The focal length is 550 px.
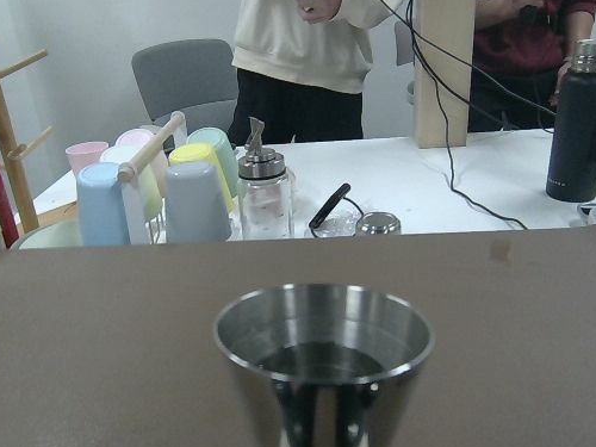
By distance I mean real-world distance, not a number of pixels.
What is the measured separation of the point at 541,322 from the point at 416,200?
1.621ft

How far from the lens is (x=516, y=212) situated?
0.920 meters

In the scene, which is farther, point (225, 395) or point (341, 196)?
point (341, 196)

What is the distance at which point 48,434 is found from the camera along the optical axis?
1.585ft

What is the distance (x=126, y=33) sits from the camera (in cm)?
223.1

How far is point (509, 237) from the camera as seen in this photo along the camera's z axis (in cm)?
65.9

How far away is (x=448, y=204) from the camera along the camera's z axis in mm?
963

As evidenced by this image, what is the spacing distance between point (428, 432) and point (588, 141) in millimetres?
652

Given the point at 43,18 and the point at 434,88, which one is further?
the point at 43,18

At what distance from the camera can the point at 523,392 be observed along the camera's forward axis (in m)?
0.441

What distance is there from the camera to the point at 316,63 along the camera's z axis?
4.380ft

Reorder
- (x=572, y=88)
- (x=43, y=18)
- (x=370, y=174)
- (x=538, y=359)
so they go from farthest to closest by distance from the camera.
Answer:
1. (x=43, y=18)
2. (x=370, y=174)
3. (x=572, y=88)
4. (x=538, y=359)

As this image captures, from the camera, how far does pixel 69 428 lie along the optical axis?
48.6cm

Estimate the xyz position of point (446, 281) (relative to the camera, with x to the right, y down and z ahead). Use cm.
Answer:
(15.7, 6.2, 59.4)

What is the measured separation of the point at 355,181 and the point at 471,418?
726mm

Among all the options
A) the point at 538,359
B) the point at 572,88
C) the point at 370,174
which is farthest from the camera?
the point at 370,174

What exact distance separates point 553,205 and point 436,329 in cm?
49.9

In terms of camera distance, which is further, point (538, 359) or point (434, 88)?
point (434, 88)

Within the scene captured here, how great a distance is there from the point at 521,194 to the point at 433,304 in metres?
0.501

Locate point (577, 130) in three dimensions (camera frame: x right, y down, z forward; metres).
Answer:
(0.437, -0.145, 0.886)

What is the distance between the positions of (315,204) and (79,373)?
57.2cm

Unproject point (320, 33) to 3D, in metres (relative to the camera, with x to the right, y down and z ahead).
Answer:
(0.051, -0.443, 1.304)

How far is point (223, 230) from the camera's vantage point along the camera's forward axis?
2.530ft
